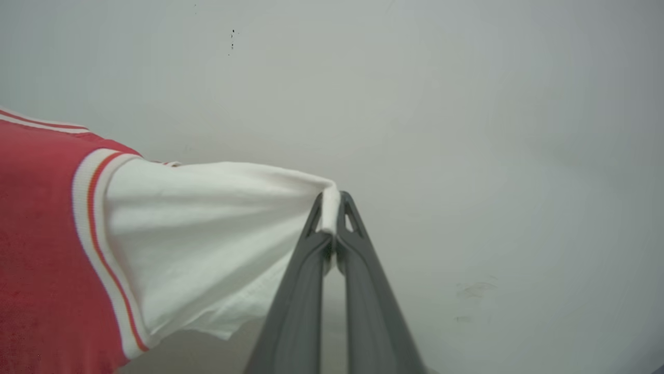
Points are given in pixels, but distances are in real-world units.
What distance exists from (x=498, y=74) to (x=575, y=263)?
0.439 metres

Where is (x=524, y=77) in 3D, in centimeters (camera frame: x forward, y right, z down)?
(39.3, 30.8, -17.1)

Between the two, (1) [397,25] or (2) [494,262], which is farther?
(2) [494,262]

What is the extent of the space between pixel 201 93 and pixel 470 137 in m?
0.533

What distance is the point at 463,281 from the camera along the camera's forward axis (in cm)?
51.4

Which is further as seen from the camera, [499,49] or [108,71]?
[108,71]

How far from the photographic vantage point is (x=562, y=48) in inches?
14.55

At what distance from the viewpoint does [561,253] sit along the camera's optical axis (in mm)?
500

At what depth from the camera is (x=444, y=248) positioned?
0.501 metres

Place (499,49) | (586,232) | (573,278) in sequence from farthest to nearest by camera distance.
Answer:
1. (573,278)
2. (586,232)
3. (499,49)

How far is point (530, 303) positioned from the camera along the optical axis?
20.89 inches

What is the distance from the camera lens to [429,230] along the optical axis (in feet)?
1.639

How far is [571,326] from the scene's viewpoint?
0.562 metres

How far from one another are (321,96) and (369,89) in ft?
0.297

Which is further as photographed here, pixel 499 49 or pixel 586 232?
pixel 586 232

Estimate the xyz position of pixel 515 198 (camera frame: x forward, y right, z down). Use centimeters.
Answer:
(47.0, 34.7, 2.6)

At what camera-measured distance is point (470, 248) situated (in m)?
0.493

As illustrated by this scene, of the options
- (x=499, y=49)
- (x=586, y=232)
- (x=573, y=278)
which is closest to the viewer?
(x=499, y=49)

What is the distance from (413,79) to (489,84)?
0.123 m

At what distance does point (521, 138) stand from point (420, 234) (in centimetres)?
24.4

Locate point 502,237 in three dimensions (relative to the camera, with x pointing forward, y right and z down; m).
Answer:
(0.486, 0.333, 0.102)

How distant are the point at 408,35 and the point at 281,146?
305 mm

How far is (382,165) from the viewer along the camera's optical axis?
506 mm
